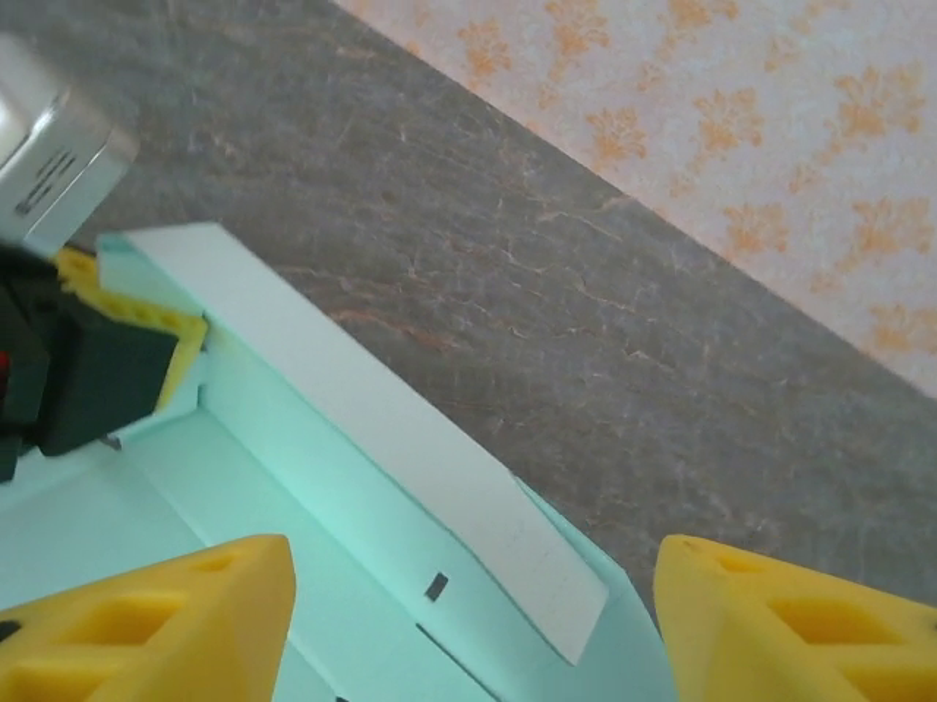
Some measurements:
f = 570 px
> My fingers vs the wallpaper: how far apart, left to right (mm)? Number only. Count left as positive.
-220
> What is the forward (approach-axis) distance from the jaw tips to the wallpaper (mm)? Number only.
385
